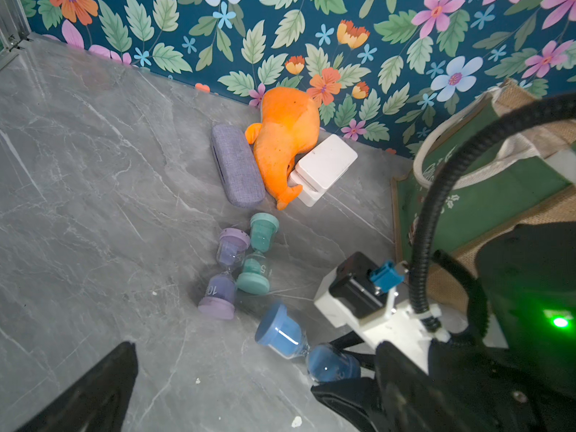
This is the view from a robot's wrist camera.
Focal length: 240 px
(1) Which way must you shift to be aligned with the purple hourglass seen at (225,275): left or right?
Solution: Left.
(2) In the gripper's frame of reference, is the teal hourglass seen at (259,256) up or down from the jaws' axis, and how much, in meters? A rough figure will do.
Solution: 0.11 meters down.
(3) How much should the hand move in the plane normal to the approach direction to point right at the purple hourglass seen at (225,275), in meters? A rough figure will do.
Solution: 0.04 meters to the left, then 0.11 meters down.
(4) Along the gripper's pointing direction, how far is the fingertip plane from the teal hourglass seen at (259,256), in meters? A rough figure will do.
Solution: 0.21 meters.
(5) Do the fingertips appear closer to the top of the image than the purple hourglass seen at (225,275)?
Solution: No.
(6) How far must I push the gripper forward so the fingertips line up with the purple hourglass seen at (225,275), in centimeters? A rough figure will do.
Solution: 18 centimeters.
